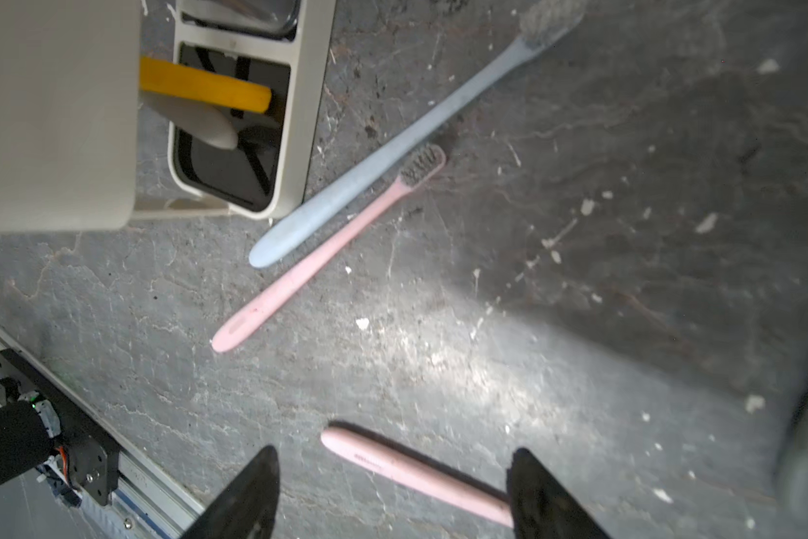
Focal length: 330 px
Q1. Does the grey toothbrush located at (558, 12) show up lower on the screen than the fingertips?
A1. no

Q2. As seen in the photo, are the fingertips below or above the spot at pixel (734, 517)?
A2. above

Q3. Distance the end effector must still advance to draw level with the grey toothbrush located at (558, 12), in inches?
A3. 3.3 inches

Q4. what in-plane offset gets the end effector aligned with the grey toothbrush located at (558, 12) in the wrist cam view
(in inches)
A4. 2.2 inches right; 4.5 inches up

